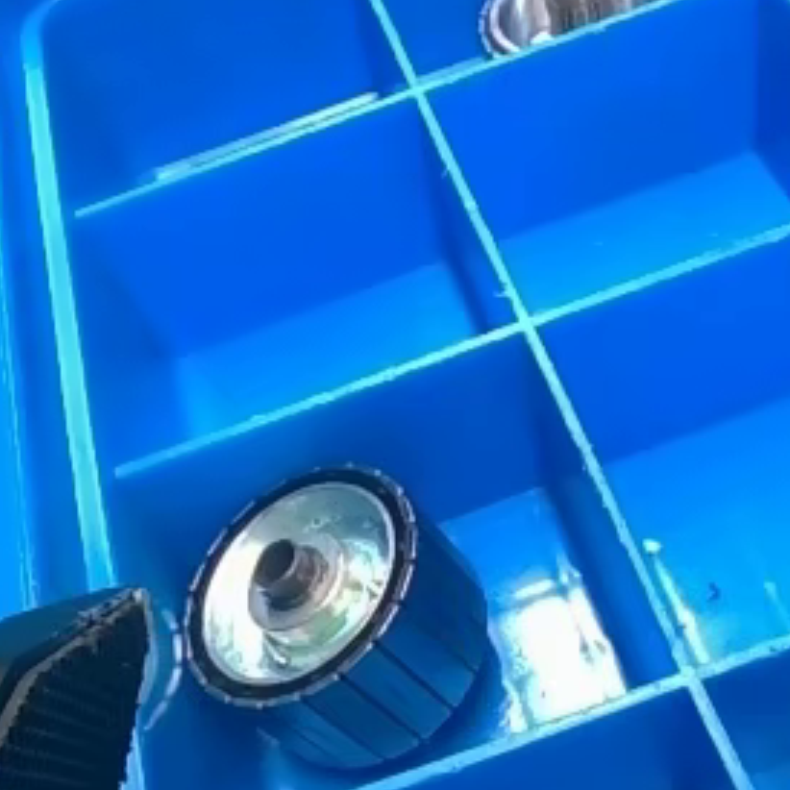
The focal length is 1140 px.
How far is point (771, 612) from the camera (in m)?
0.15
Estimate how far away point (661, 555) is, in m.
0.16
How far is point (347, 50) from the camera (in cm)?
21.3
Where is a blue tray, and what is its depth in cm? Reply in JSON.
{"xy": [710, 301], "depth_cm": 14.6}
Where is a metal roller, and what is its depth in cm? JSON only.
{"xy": [338, 618], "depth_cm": 13.5}
